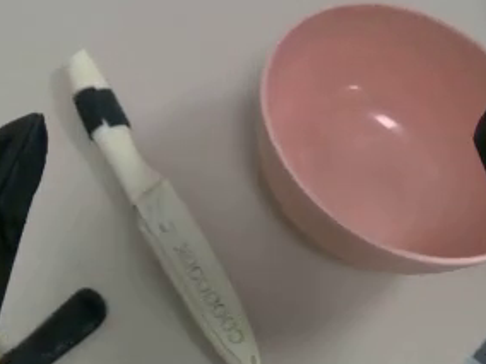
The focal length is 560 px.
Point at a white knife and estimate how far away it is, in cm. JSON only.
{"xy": [171, 234], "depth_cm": 27.9}
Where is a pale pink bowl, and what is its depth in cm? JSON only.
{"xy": [382, 82], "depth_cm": 33.9}
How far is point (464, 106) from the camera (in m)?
0.33
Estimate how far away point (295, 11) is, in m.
0.40
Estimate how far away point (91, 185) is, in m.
0.30
